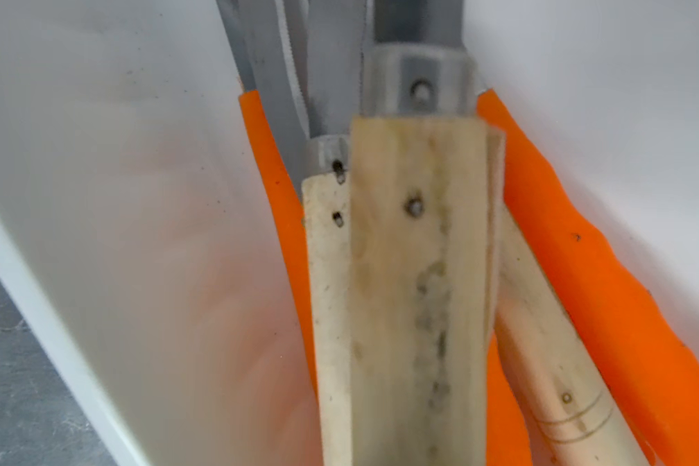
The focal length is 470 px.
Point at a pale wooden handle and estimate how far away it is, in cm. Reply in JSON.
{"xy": [418, 178], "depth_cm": 6.2}
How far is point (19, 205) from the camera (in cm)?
9.9
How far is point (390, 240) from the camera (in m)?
0.064
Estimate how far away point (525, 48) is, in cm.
15.7
